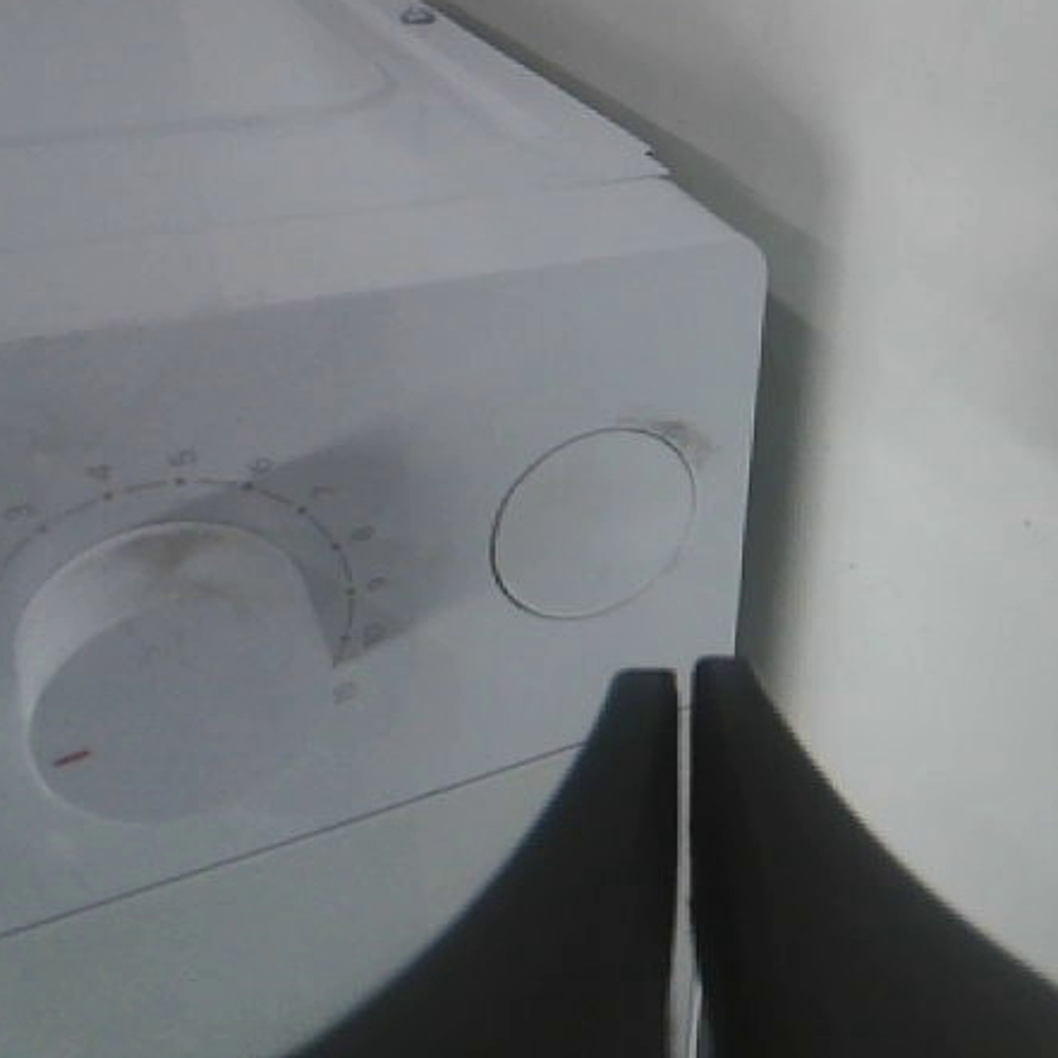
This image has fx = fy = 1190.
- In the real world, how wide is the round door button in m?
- 0.036 m
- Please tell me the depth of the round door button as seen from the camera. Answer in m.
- 0.189 m
